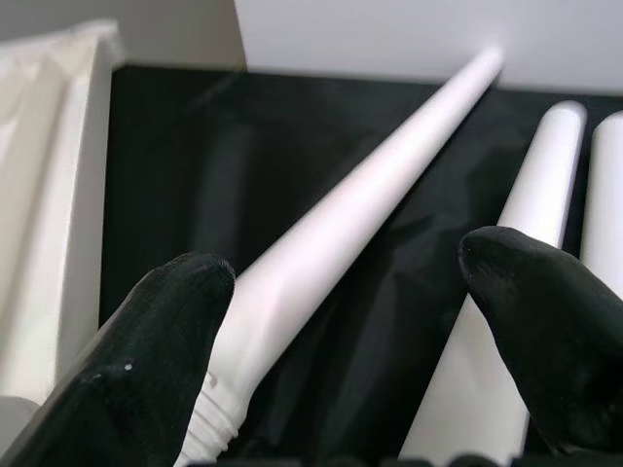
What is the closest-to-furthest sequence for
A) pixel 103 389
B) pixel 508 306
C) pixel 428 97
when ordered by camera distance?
1. pixel 103 389
2. pixel 508 306
3. pixel 428 97

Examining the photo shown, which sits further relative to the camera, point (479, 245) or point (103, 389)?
point (479, 245)

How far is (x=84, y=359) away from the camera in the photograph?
2.32 inches

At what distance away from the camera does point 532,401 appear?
0.237 ft

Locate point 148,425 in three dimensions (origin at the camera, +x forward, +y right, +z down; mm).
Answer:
(62, -26, 31)

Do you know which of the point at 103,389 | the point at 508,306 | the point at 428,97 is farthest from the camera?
the point at 428,97

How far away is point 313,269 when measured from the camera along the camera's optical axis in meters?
0.17

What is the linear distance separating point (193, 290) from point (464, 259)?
66 mm

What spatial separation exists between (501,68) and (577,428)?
32.8 cm

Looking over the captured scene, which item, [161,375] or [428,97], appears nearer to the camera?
[161,375]

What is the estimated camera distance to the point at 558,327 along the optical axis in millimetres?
66

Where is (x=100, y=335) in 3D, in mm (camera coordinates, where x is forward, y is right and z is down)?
(64, -35, 18)

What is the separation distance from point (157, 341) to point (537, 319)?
0.217 ft

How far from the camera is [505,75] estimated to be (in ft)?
1.07

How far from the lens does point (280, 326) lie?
6.13 inches

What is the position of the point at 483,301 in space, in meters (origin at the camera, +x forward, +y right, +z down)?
(0.089, 0.039, 0.017)

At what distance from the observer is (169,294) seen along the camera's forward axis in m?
0.07

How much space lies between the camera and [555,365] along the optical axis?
6.6 centimetres

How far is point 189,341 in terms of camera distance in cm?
7.1

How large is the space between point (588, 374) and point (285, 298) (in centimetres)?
11.4

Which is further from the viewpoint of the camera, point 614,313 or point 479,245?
point 479,245
